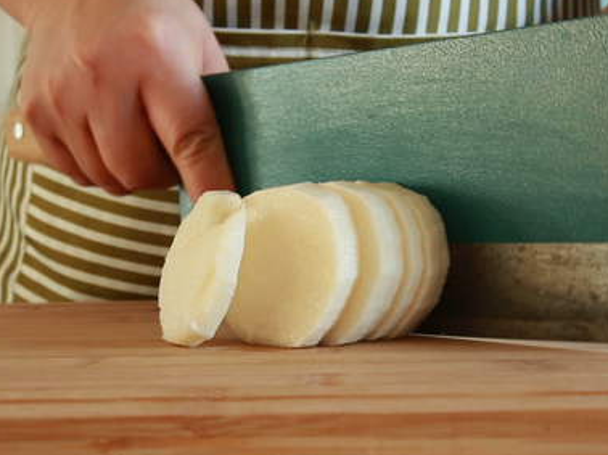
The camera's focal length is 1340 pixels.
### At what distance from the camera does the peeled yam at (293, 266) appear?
0.537 metres.

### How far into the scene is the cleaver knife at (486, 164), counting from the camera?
0.555 metres.

